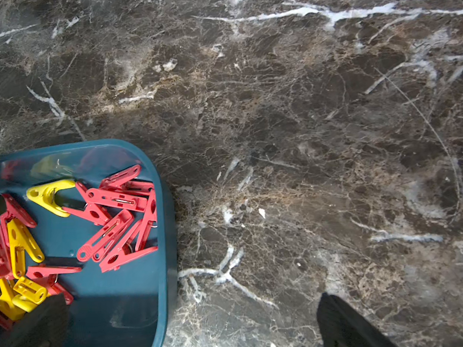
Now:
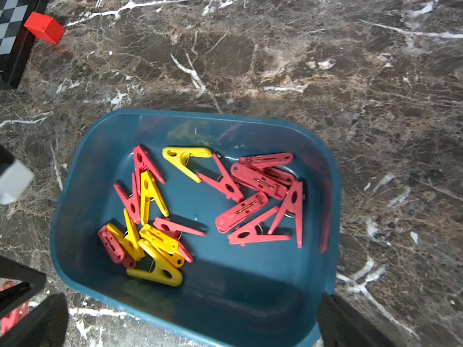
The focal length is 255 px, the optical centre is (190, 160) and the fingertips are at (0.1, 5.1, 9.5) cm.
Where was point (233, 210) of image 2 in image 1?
[95, 237]
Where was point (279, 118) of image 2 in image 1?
[136, 128]
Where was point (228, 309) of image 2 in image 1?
[111, 340]
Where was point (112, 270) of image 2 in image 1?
out of view
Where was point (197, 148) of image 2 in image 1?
[58, 181]
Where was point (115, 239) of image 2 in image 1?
out of view
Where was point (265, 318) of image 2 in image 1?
[142, 334]
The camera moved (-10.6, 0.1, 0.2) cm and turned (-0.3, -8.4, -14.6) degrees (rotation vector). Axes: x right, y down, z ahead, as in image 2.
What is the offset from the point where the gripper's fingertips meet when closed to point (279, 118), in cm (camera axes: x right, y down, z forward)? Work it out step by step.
Same point in image 1: (136, 128)
Lens distortion: small
Corrected for the turn = (136, 128) rotated by (0.3, 8.4, 14.6) degrees = (183, 120)
Disparity in x = 183 − 279 = -96 px
Pixels from centre = 183 − 190 = -7 px
Depth = (focal length × move right − pixels from centre × move ahead) ÷ disparity = (255 × (-10.6) − (-7) × 0.2) ÷ (-96) = (-2703 − (-1.4)) ÷ (-96) = -2701.6 ÷ (-96) = 28.1 cm
Right of the camera ≈ 9.8 cm
Down from the camera ≈ -4.3 cm
Offset = (right, down, depth) − fingertips = (9.8, -4.3, 28.1) − (0.1, 5.1, 9.5) = (9.7, -9.4, 18.6) cm
Between the fingers? no
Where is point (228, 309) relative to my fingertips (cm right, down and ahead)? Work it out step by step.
Same point in image 1: (111, 340)
Lens distortion: small
Corrected for the turn = (111, 340) rotated by (0.3, 8.4, 14.6) degrees = (110, 310)
Disparity in x = 110 − 228 = -118 px
Pixels from centre = 110 − 190 = -80 px
Depth = (focal length × move right − pixels from centre × move ahead) ÷ disparity = (255 × (-10.6) − (-80) × 0.2) ÷ (-118) = (-2703 − (-16)) ÷ (-118) = -2687 ÷ (-118) = 22.8 cm
Right of the camera ≈ 3.4 cm
Down from the camera ≈ 12.5 cm
Offset = (right, down, depth) − fingertips = (3.4, 12.5, 22.8) − (0.1, 5.1, 9.5) = (3.3, 7.4, 13.3) cm
Between the fingers? no
